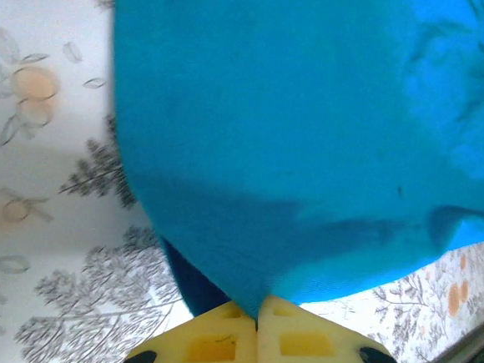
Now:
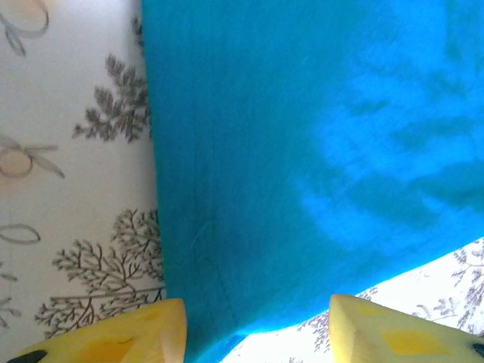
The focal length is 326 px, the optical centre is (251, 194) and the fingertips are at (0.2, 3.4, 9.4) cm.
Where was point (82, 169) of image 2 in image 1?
[64, 216]
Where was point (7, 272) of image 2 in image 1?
out of view
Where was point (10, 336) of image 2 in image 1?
out of view
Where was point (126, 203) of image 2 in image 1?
[96, 242]
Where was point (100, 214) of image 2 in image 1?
[75, 251]
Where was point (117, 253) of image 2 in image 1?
[86, 282]
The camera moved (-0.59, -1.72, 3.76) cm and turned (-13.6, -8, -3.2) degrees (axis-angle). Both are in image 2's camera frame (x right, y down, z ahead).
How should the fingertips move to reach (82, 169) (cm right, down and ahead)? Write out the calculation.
Same point in image 1: (64, 216)
Lens distortion: small
Corrected for the turn = (64, 216) rotated by (13.6, 8, 3.2) degrees = (119, 130)
Shift in y = 130 - 169 = -39 px
Pixels from centre = 130 - 194 = -64 px
Depth = (focal length * move down - pixels from centre * move ahead) / shift = (326 * (-1.72) - (-64) * 3.76) / (-39) = (-560.72 - (-240.64)) / (-39) = -320.08 / (-39) = 8.2 cm
Right of the camera = (x - centre x) * depth / focal length = (82 - 251) * 8.2 / 326 = -4.3 cm
Down from the camera = (y - centre y) * depth / focal length = (169 - 194) * 8.2 / 326 = -0.6 cm
From the fingertips = (right, down, depth) - fingertips = (-4.3, -0.6, 8.2) - (0.2, 3.4, 9.4) = (-4.5, -4.0, -1.2) cm
Would the fingertips close on that exact spot? no
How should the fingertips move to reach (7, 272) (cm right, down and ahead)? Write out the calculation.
Same point in image 1: out of view, so can't triangulate
Depth by eye: about 7.9 cm
Right of the camera = (x - centre x) * depth / focal length = (7 - 251) * 7.9 / 326 = -5.9 cm
Down from the camera = (y - centre y) * depth / focal length = (272 - 194) * 7.9 / 326 = 1.9 cm
From the fingertips = (right, down, depth) - fingertips = (-5.9, 1.9, 7.9) - (0.2, 3.4, 9.4) = (-6.1, -1.5, -1.5) cm
Would the fingertips close on that exact spot? no
